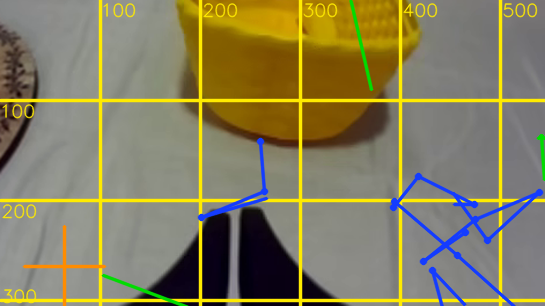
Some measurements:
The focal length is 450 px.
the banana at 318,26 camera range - 47.5 centimetres
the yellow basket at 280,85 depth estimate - 30.8 centimetres
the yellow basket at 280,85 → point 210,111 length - 8.7 centimetres
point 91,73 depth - 38.1 centimetres
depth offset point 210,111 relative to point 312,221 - 5.4 centimetres
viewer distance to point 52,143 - 32.3 centimetres
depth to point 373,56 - 28.9 centimetres
